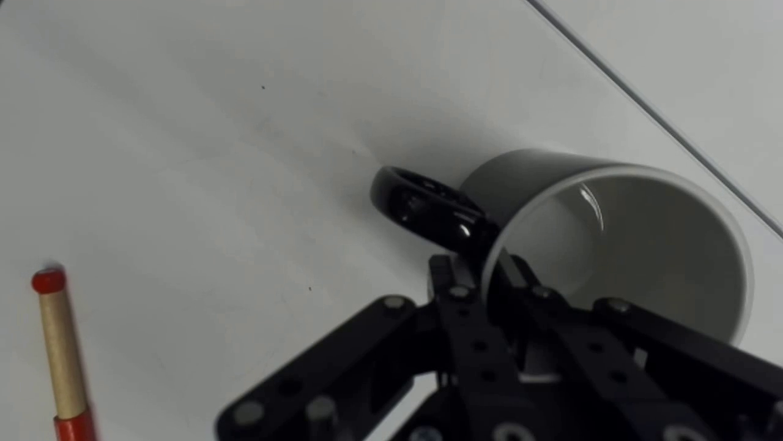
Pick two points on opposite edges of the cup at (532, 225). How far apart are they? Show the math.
Actual size: about 12.9 cm
Edges: (371, 196), (750, 266)
Size in pixels = sqrt((750 - 371)^2 + (266 - 196)^2) = 385 px
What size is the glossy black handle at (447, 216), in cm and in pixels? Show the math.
Actual size: about 4.7 cm
Edges: (372, 183), (494, 238)
Size in pixels = sqrt((494 - 372)^2 + (238 - 183)^2) = 134 px
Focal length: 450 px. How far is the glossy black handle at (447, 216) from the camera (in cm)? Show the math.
Depth = focal length * actual size / size in pixels = 450 * 4.7 / 134 = 15.8 cm
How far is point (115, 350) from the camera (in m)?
0.254
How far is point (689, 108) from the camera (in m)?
0.219
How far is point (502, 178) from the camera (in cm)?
18.5
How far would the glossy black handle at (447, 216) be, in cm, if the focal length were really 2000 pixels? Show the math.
Depth = focal length * actual size / size in pixels = 2000 * 4.7 / 134 = 70.1 cm
